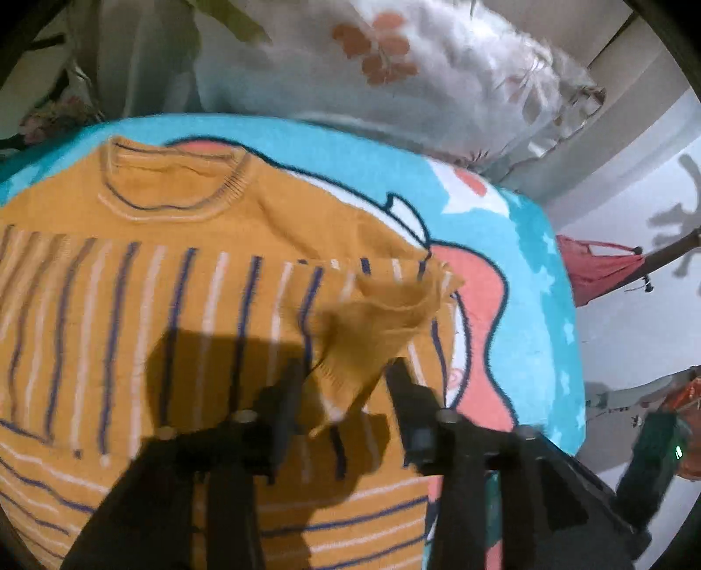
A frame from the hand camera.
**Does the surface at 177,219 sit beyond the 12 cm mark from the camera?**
yes

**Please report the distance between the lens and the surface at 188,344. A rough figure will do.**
13 cm

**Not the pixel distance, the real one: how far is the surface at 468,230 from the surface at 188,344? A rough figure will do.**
29 cm

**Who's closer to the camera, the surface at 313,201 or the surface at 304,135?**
the surface at 313,201

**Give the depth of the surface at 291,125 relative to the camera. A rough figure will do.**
23 cm

